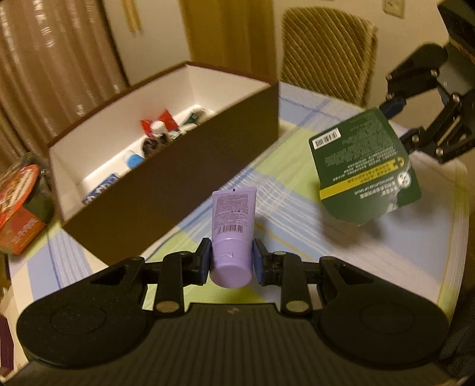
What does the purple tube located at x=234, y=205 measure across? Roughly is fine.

Somewhere near 0.03m.

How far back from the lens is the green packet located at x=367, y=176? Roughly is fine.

Somewhere near 0.16m.

